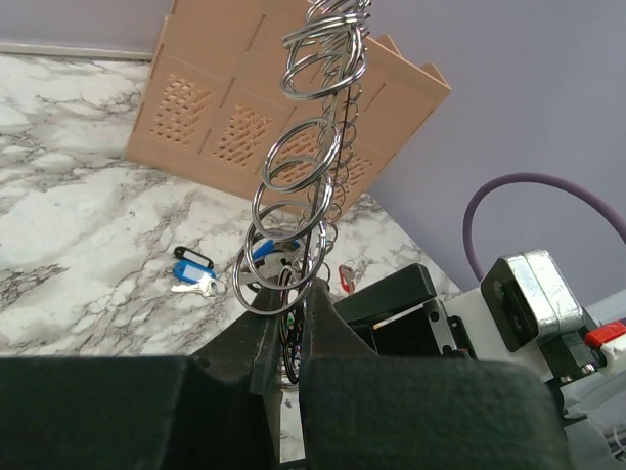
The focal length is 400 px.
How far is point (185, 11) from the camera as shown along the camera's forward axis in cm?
39.4

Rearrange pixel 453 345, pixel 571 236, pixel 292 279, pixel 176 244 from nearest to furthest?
pixel 292 279
pixel 453 345
pixel 176 244
pixel 571 236

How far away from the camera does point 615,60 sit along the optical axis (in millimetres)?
556

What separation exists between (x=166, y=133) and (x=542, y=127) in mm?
563

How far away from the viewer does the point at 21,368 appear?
3.3 centimetres

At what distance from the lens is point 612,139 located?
22.92 inches

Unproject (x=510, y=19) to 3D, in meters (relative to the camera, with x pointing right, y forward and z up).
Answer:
(0.307, 0.614, 0.333)

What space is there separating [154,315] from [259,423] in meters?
0.37

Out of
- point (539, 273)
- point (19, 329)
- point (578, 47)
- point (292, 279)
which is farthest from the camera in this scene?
point (578, 47)

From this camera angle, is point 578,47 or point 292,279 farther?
point 578,47

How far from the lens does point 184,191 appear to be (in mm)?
532

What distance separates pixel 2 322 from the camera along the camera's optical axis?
12.79 inches

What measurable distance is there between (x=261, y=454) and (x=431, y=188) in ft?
2.42

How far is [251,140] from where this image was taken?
51.6cm

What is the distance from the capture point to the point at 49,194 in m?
0.42

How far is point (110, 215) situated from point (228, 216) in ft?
0.49

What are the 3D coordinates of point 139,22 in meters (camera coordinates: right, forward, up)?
(-0.288, 0.663, 0.354)

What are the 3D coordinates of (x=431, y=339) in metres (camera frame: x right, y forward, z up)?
(0.068, 0.228, -0.060)

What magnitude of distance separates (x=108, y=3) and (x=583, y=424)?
102.9cm

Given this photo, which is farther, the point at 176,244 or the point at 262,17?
the point at 176,244

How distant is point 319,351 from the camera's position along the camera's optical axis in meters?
0.08

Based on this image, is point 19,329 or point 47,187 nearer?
point 19,329

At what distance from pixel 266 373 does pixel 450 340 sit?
171mm
